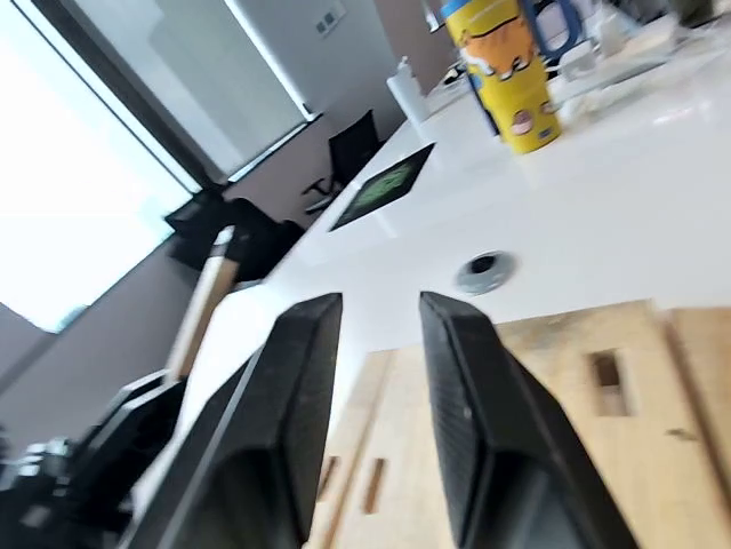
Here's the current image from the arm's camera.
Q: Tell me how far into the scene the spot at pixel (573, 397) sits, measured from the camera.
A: 164 millimeters
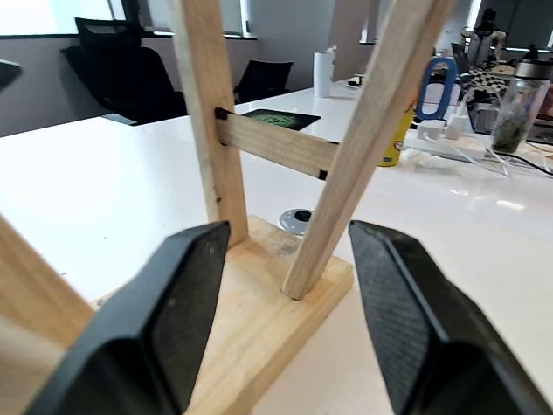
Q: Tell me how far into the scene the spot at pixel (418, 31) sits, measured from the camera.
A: 92 millimeters
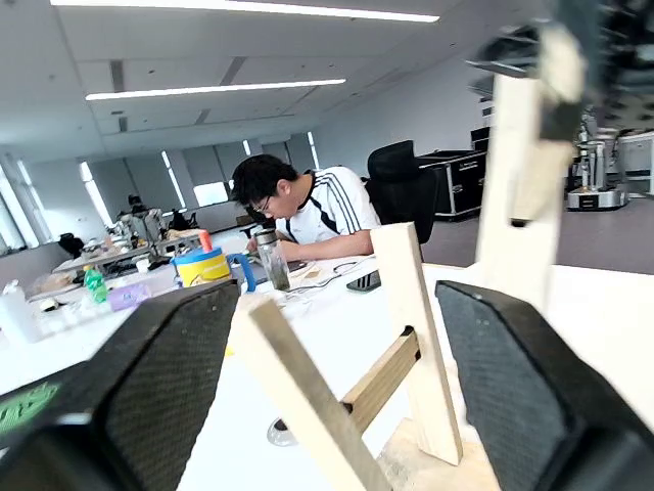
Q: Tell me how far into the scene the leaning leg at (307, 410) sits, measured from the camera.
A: 154 millimeters
